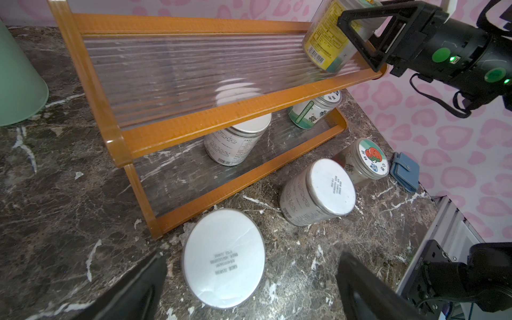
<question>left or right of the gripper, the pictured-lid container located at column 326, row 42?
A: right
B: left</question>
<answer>A: right</answer>
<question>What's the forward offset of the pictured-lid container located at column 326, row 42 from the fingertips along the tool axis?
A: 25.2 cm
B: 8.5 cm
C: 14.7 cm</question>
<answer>A: 25.2 cm</answer>
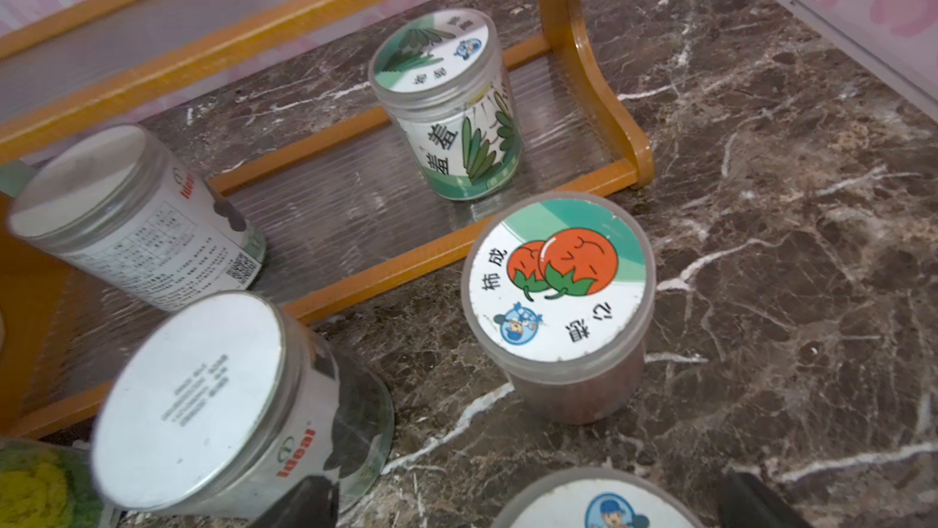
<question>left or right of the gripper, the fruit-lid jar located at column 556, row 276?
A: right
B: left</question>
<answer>A: right</answer>
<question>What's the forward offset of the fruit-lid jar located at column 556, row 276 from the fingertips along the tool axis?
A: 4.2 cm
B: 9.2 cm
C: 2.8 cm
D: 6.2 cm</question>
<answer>B: 9.2 cm</answer>
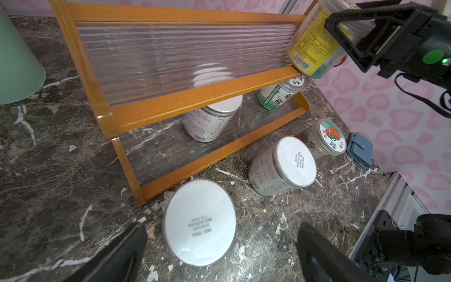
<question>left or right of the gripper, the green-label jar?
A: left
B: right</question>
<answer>B: right</answer>
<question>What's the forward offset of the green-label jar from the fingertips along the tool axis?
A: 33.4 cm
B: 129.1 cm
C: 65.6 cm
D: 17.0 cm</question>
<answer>A: 33.4 cm</answer>
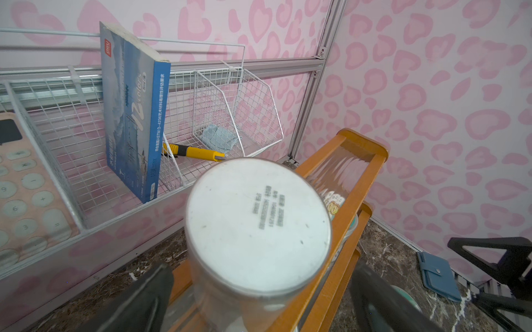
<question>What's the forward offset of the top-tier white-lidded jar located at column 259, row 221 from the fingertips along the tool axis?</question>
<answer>1.1 cm</answer>
